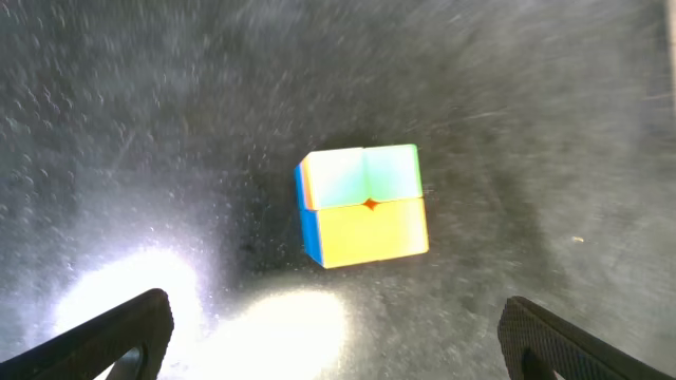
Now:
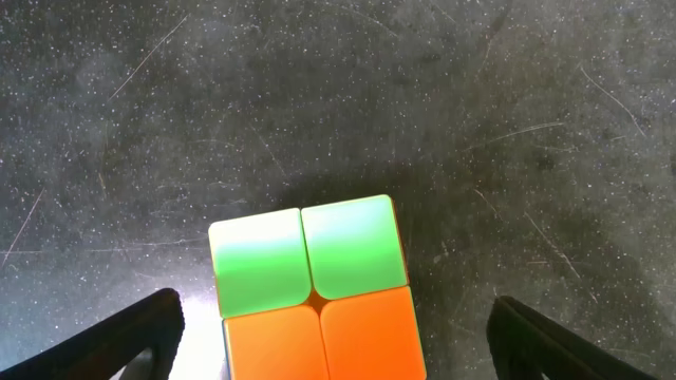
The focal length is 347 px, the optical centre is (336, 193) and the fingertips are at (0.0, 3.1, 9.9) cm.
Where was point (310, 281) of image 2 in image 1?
[368, 191]
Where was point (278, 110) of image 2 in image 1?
[319, 83]
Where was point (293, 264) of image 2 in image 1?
[358, 180]
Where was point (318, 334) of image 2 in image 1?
[372, 221]
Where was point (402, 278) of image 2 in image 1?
[420, 192]
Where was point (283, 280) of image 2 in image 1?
[352, 189]
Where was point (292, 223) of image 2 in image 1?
[357, 155]
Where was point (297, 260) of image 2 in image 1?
[361, 178]
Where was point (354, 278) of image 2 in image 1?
[393, 190]
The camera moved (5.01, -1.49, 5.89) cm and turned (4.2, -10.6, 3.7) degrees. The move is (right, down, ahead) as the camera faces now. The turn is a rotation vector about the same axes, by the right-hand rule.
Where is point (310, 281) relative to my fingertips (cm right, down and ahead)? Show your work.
Same point in image 1: (368, 191)
Lens distortion: small
Corrected for the turn = (368, 191) rotated by (-4.2, 10.6, -3.7) degrees = (435, 213)
Parallax in x = 435 - 310 = 125 px
Pixels from centre = 435 - 336 = 99 px
Depth = (focal length * move right - pixels from centre * move ahead) / parallax = (347 * 5.01 - 99 * 5.89) / 125 = (1738.47 - 583.11) / 125 = 1155.36 / 125 = 9.2 cm
Right of the camera = (x - centre x) * depth / focal length = (310 - 336) * 9.2 / 347 = -0.7 cm
Down from the camera = (y - centre y) * depth / focal length = (281 - 193) * 9.2 / 347 = 2.3 cm
From the fingertips = (right, down, depth) - fingertips = (-0.7, 2.3, 9.2) - (0.0, 3.1, 9.9) = (-0.7, -0.8, -0.7) cm
Between the fingers? yes
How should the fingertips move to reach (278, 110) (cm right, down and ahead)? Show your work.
Same point in image 1: (319, 83)
Lens distortion: small
Corrected for the turn = (319, 83) rotated by (-4.2, 10.6, -3.7) degrees = (377, 109)
Parallax in x = 377 - 278 = 99 px
Pixels from centre = 377 - 336 = 41 px
Depth = (focal length * move right - pixels from centre * move ahead) / parallax = (347 * 5.01 - 41 * 5.89) / 99 = (1738.47 - 241.49) / 99 = 1496.98 / 99 = 15.1 cm
Right of the camera = (x - centre x) * depth / focal length = (278 - 336) * 15.1 / 347 = -2.5 cm
Down from the camera = (y - centre y) * depth / focal length = (110 - 193) * 15.1 / 347 = -3.6 cm
From the fingertips = (right, down, depth) - fingertips = (-2.5, -3.6, 15.1) - (0.0, 3.1, 9.9) = (-2.5, -6.7, 5.2) cm
Between the fingers? no
